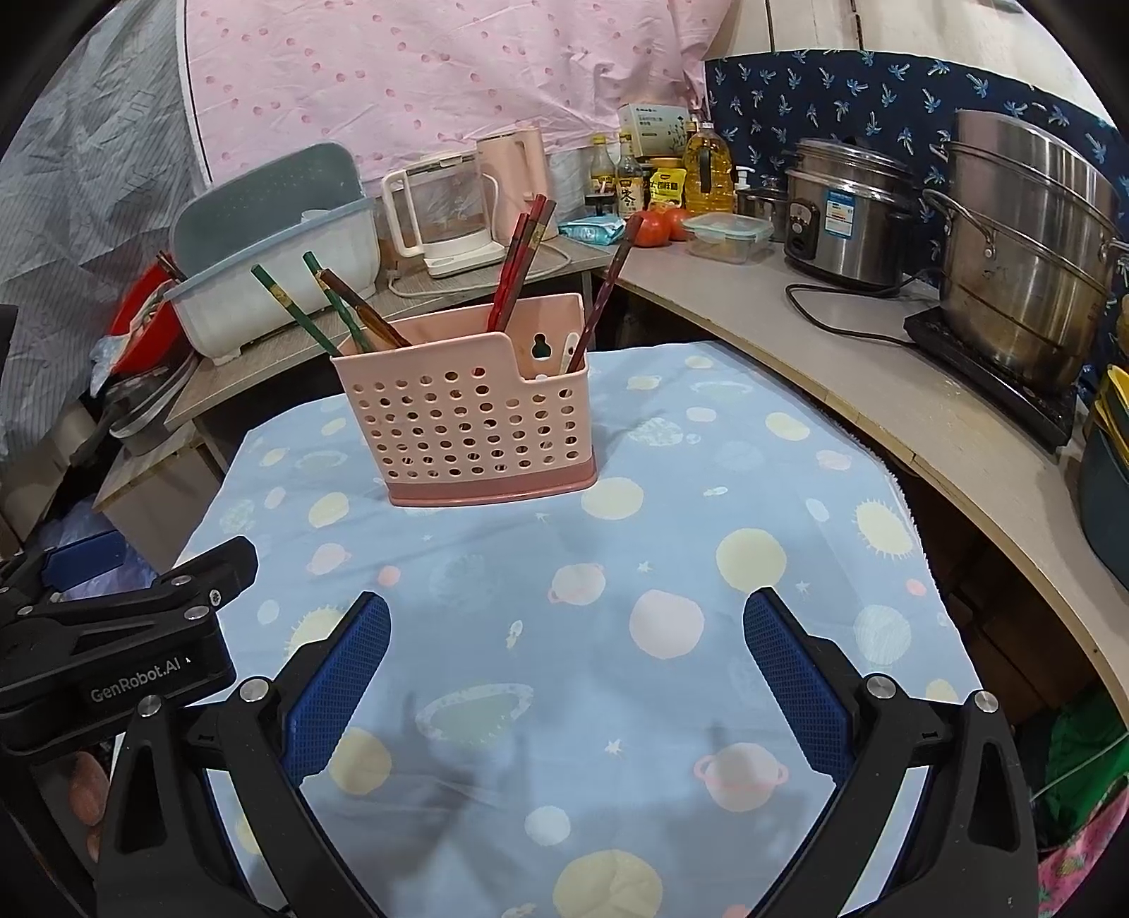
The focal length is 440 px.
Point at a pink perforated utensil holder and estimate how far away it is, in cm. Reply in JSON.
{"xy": [460, 422], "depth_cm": 31.2}
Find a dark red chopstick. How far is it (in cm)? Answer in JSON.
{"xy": [582, 345], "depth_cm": 31.9}
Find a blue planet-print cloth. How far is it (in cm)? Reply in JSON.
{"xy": [570, 737], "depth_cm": 21.4}
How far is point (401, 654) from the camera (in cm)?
26.1
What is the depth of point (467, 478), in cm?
34.8
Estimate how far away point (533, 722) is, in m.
0.22
